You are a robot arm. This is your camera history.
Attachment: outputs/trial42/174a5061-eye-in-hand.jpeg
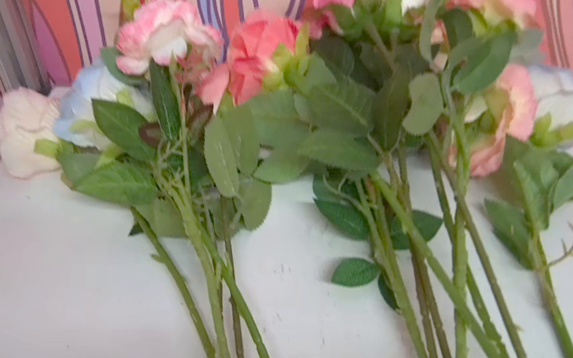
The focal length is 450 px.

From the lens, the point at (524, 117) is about 330 millimetres away.
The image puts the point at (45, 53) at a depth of 456 millimetres.
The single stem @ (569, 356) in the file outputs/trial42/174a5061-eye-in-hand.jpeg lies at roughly 256 millimetres from the camera.
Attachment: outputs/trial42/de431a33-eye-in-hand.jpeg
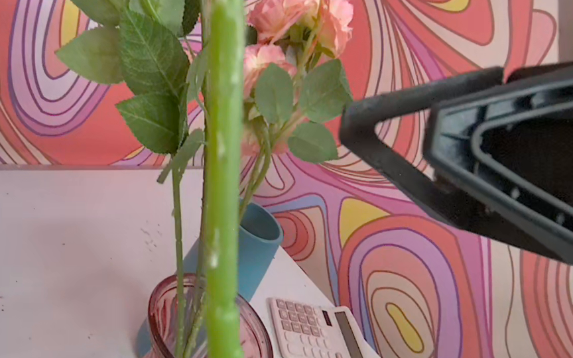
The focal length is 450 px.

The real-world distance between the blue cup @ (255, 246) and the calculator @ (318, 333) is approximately 337 millimetres.
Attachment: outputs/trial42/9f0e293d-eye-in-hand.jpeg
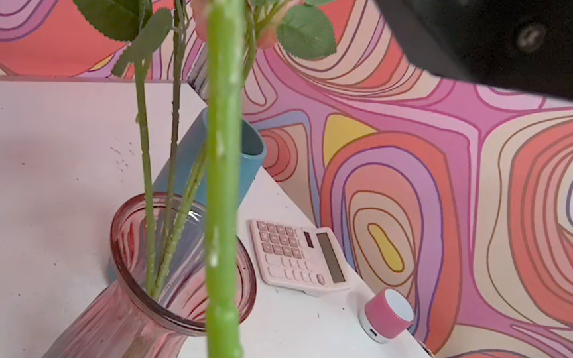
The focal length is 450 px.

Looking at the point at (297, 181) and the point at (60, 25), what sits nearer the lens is the point at (60, 25).
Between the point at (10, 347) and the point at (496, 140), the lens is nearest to the point at (10, 347).
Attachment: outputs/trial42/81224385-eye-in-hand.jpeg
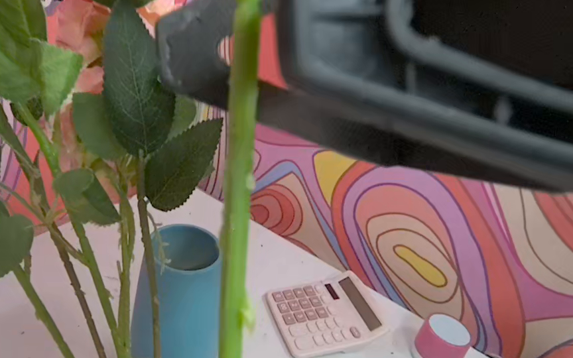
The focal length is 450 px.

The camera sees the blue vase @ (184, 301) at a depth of 365 millimetres.
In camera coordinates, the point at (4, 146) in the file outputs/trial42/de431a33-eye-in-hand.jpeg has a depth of 642 millimetres.
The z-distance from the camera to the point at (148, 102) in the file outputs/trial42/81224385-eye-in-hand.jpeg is 218 millimetres.
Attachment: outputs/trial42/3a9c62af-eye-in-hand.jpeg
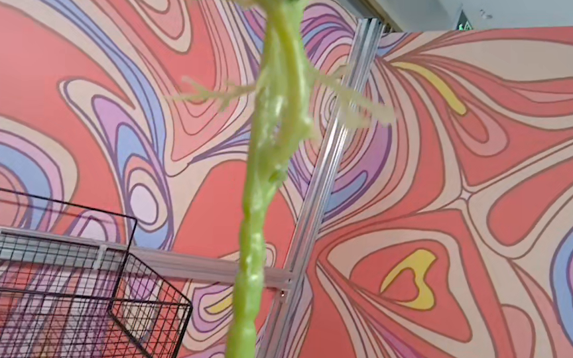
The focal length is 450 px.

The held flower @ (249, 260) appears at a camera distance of 99 millimetres.
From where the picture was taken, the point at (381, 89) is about 898 millimetres away.
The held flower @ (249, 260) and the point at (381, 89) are 837 millimetres apart.
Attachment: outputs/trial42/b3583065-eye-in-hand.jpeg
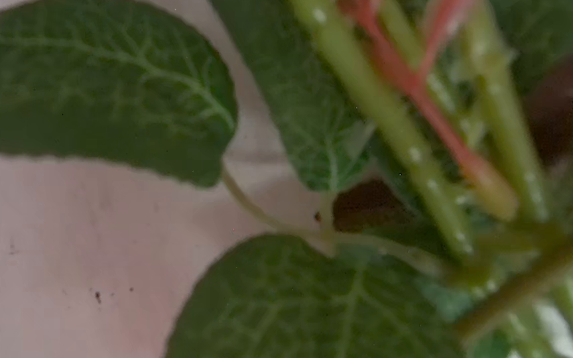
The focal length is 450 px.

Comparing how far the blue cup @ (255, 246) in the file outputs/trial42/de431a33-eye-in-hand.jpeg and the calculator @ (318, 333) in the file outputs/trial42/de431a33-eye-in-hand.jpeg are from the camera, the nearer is the blue cup.
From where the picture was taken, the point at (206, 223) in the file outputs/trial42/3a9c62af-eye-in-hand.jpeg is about 736 millimetres away.
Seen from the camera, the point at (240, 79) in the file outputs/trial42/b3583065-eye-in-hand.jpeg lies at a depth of 80 millimetres.
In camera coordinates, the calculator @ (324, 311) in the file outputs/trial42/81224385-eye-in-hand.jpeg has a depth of 651 millimetres.
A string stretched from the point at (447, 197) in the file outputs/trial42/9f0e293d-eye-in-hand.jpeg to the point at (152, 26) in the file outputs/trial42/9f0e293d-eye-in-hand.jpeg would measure 655 millimetres.
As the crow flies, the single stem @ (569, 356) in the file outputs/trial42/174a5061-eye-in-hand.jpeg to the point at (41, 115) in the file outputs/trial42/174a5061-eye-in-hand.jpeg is 358 millimetres.
